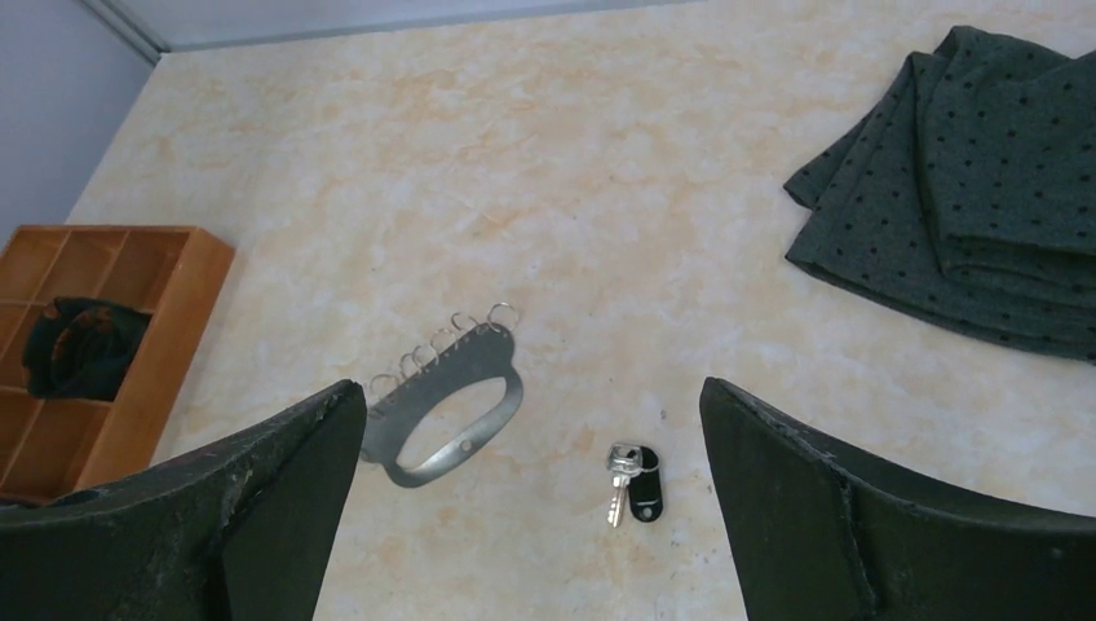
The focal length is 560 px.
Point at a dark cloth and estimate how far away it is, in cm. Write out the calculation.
Location: (89, 330)
Edge pixels: (29, 333), (127, 368)
Span in the image = √((127 − 29)² + (368 − 333)²) = 104 px
Actual span ≈ 8.8 cm
Depth = focal length × actual span ÷ span in the image = 560 × 8.8 ÷ 104 = 47.4 cm
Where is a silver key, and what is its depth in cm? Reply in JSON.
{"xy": [626, 453], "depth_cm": 38.0}
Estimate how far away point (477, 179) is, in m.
0.516
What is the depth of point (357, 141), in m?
0.581
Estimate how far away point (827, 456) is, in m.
0.093
